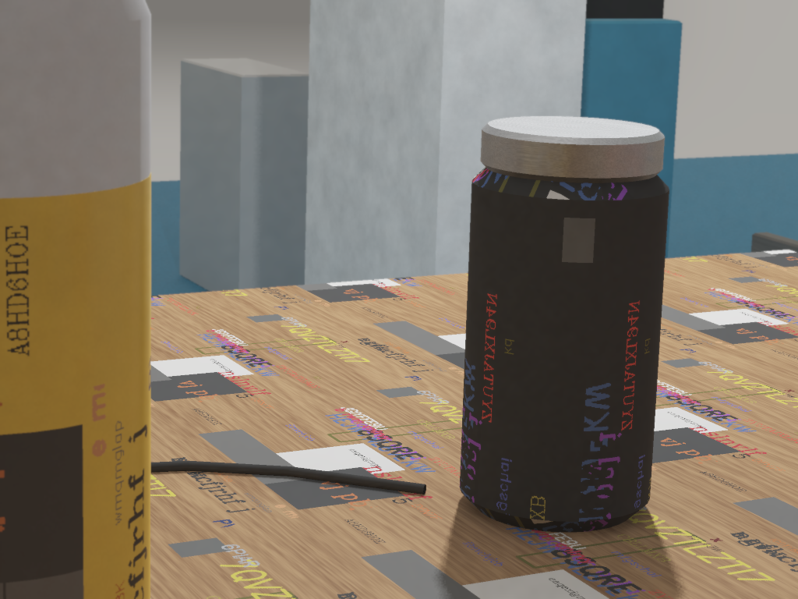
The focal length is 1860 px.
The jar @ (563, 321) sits 62.2 centimeters from the camera.
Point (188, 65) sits 406.6 centimeters from the camera.
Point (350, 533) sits 63.6 centimeters from the camera.
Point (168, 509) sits 65.4 centimeters from the camera.
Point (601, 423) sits 63.1 centimeters from the camera.
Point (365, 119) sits 254.8 centimeters from the camera.
